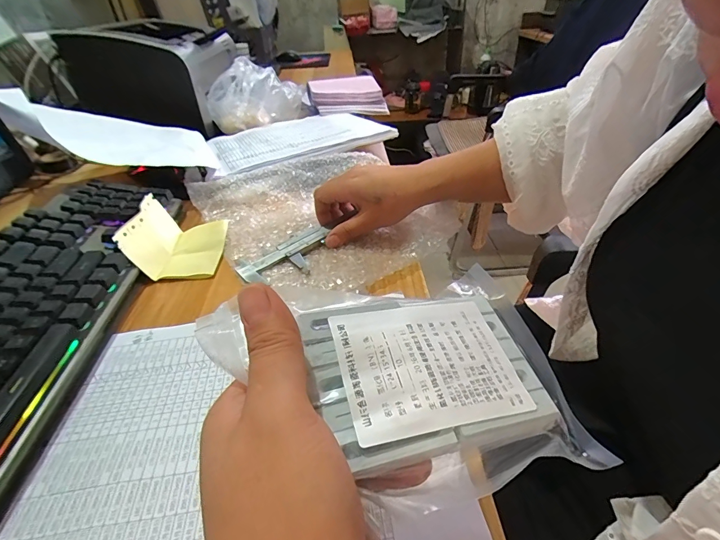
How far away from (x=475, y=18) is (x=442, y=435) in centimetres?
262.4

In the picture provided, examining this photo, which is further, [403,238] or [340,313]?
[403,238]

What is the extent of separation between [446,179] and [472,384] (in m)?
0.271

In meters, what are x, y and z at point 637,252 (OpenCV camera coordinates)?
(0.166, -0.010, 0.222)

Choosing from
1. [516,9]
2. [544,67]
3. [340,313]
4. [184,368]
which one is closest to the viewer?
[340,313]

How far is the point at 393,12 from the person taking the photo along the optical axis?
198.0 cm

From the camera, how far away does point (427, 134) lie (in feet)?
5.162

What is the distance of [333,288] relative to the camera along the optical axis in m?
0.354

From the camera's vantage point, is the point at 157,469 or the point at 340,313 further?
the point at 157,469

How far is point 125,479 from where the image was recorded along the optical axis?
22.9 centimetres

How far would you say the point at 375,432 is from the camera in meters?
0.139

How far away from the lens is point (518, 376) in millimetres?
169

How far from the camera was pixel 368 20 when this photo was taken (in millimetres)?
1922

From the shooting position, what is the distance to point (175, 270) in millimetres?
384

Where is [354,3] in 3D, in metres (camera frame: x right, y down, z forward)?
(-0.028, -1.471, 2.050)

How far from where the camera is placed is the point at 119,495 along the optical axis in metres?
0.221

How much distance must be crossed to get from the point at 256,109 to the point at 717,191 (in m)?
0.699

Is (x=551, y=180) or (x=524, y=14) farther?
(x=524, y=14)

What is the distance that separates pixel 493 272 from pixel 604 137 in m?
1.265

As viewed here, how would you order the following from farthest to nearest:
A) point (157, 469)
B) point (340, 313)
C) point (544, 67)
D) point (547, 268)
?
point (544, 67), point (547, 268), point (157, 469), point (340, 313)

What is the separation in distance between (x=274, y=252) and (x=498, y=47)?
2.399 metres

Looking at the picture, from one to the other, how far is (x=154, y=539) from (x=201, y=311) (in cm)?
18.8

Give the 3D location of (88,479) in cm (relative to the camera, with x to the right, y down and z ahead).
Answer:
(-16.8, 13.0, 23.0)
